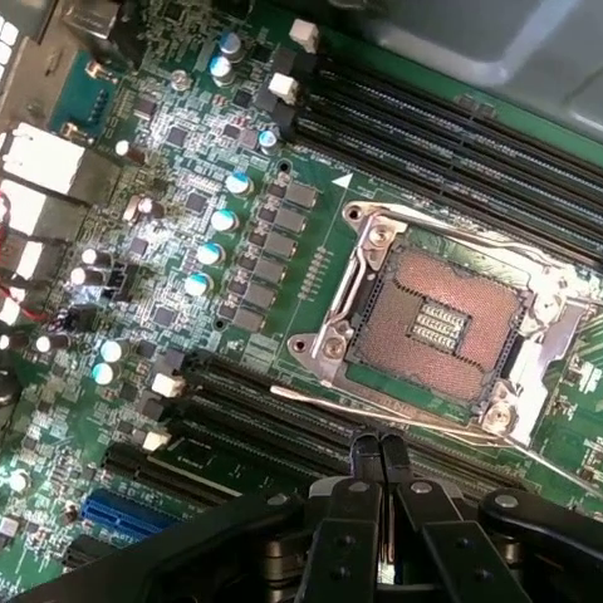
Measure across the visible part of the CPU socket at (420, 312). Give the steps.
Actual span ~ 8.5 cm
Edges: (340, 279), (547, 366)
Span in the image = sqrt((547 - 340)**2 + (366 - 279)**2) = 225 px
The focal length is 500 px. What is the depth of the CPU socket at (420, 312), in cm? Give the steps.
Depth = focal length * actual span / span in the image = 500 * 8.5 / 225 = 18.9 cm
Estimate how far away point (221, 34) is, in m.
0.191
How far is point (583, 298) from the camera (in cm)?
17.8
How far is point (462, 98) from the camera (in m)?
0.190
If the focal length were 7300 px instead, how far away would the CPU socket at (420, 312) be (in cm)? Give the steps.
Depth = focal length * actual span / span in the image = 7300 * 8.5 / 225 = 275.8 cm
